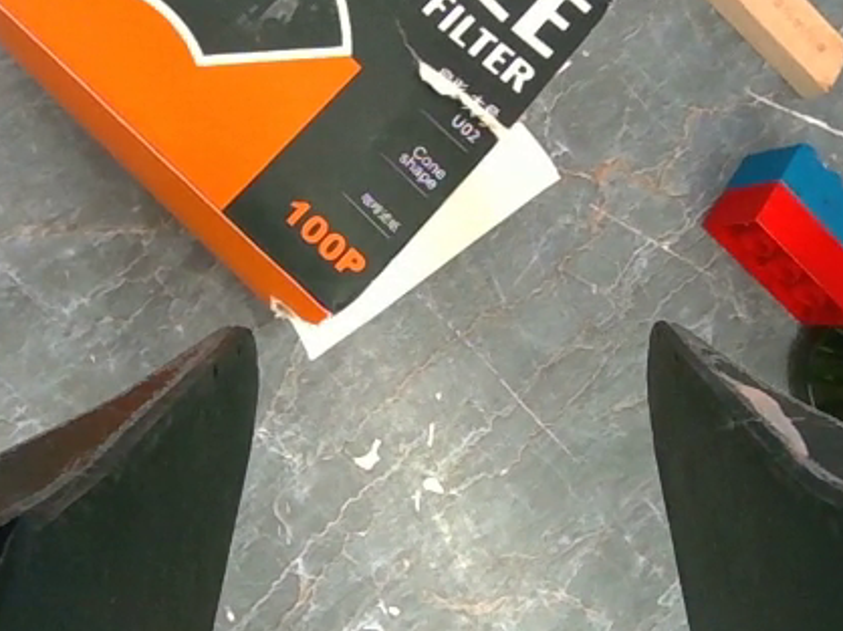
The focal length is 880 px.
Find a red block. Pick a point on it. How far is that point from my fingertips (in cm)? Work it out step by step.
Where the fingertips would meet: at (448, 348), depth ≈ 14.9 cm
Red block: at (757, 224), depth ≈ 31.8 cm
Ahead = object depth − fingertip depth = 31.8 − 14.9 = 16.9 cm
Right of the fingertips ≈ 11.0 cm
Down from the fingertips ≈ -2.4 cm
Total distance = √(ahead² + right² + down²) = √(16.9² + 11.0² + (-2.4)²) = 20.3 cm
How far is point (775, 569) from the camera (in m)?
0.090
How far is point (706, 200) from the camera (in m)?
0.347
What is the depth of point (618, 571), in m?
0.321
